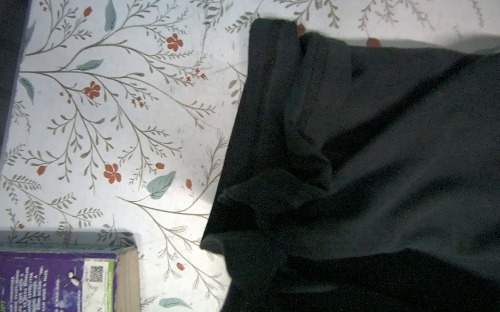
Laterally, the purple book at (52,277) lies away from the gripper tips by 16.9 centimeters left.
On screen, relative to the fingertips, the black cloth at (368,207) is higher.
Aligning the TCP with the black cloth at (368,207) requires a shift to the right.
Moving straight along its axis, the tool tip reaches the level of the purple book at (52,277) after 3.2 centimeters.
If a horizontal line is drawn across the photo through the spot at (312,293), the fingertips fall above it.
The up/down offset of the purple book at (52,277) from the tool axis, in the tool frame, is 6.8 centimeters down.
